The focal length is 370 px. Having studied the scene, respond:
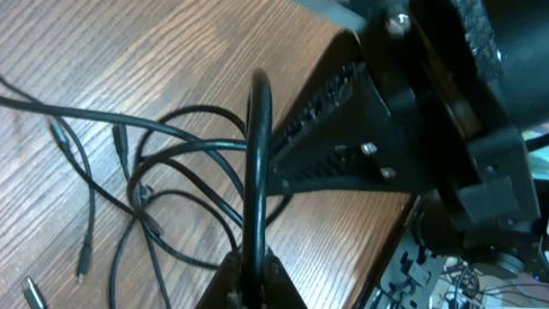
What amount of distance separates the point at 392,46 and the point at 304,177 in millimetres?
72

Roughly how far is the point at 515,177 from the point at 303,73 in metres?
0.341

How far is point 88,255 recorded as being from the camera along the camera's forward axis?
1.071 feet

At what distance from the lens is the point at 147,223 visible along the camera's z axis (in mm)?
350

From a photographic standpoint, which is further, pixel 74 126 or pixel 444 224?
pixel 444 224

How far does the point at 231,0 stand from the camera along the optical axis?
1.373ft

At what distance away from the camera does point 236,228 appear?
38.4cm

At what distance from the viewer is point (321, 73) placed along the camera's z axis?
153mm

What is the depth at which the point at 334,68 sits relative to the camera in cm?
14.8

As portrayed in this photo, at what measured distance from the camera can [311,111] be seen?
15.4 cm

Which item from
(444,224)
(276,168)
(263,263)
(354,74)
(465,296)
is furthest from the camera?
(465,296)

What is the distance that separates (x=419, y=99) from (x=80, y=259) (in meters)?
0.319

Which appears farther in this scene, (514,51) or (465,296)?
(465,296)

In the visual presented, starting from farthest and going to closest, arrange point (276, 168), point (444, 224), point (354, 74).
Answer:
point (444, 224)
point (276, 168)
point (354, 74)

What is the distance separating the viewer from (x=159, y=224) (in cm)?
35.5

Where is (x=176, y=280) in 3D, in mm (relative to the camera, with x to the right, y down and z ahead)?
(-95, 121, 354)

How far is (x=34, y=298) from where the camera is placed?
30.6 centimetres

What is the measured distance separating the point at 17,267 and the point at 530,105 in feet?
1.220

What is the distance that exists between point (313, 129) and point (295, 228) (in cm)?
27.8

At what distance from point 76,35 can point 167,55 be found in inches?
3.51

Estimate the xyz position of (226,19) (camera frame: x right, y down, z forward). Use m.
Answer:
(-0.056, -0.155, 0.412)

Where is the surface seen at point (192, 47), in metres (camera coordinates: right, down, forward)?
(-0.090, -0.116, 0.392)

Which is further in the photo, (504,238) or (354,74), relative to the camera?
(504,238)
